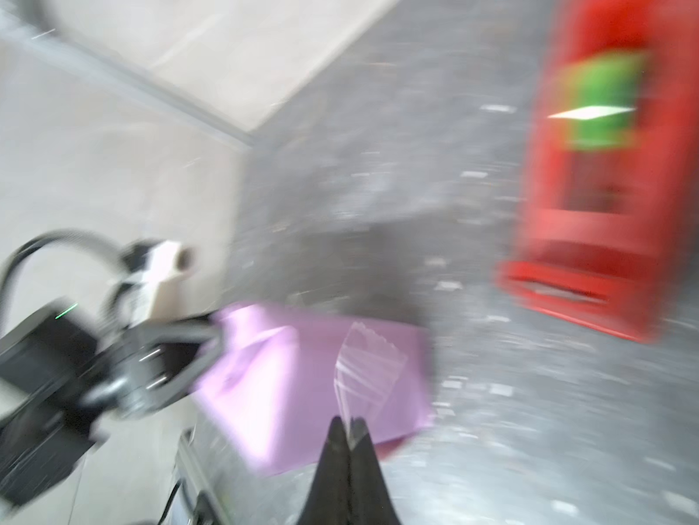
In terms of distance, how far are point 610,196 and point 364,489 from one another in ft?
0.514

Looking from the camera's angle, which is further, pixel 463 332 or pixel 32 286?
pixel 32 286

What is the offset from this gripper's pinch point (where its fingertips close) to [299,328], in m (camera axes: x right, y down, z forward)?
(-0.031, -0.012, 0.087)

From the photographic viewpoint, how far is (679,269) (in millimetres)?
152

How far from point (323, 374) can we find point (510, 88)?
0.850ft

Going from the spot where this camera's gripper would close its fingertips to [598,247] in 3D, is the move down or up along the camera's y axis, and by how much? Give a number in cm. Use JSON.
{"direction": "up", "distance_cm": 5.7}

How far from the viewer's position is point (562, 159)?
14.9 centimetres

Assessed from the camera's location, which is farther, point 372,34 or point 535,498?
point 372,34

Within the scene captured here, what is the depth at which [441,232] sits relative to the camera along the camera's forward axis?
26.7 centimetres

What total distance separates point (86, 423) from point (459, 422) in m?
0.346

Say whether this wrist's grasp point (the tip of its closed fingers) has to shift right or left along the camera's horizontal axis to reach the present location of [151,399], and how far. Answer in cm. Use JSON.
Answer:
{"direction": "left", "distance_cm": 15.9}

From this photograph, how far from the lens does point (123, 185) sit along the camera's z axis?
65.5 centimetres

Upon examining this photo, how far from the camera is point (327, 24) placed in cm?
47.0

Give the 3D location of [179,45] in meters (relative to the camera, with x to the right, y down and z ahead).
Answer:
(-0.325, -0.389, 0.565)

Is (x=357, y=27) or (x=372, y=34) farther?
(x=357, y=27)

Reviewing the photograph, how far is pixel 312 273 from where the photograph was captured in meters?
0.417

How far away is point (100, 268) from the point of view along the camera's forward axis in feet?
2.051

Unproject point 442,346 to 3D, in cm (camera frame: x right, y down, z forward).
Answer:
(7.7, 6.6, 24.4)

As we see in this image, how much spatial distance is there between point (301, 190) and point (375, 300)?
0.860 ft

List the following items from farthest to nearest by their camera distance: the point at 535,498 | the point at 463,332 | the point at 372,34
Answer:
the point at 372,34, the point at 463,332, the point at 535,498

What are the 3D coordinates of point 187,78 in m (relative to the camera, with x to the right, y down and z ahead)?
(-0.358, -0.381, 0.651)

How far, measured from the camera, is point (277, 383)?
6.48 inches

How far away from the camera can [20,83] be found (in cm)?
55.8

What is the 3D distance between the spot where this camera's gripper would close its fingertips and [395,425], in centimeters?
13.7

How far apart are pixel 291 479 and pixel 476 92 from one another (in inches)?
17.50

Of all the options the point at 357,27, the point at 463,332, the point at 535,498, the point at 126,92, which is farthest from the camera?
the point at 126,92

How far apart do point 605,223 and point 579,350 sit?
0.079m
